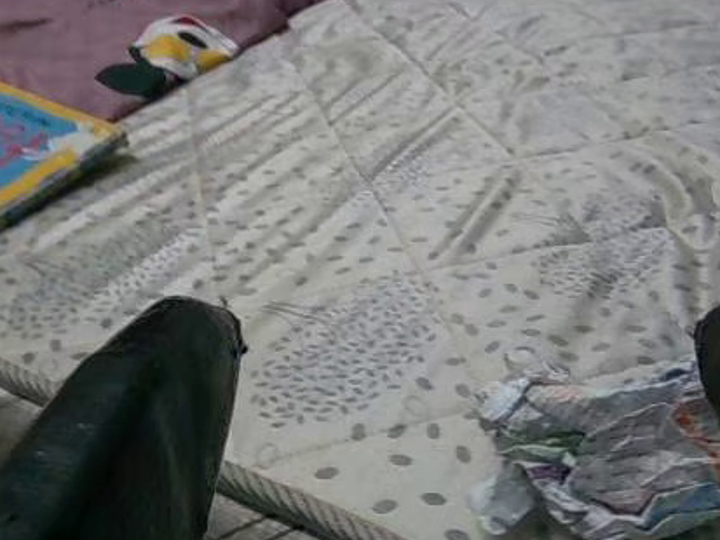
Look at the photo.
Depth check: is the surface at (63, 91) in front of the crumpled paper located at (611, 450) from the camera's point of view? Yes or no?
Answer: no
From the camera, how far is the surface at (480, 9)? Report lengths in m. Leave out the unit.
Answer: 0.742
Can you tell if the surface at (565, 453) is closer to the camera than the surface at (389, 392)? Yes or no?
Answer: yes
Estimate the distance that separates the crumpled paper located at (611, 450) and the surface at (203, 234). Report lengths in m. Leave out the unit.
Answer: 0.278
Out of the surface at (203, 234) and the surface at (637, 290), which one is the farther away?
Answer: surface at (203, 234)
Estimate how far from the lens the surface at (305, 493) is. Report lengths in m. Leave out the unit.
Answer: 0.263
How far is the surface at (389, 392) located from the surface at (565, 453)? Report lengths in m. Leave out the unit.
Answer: 0.089
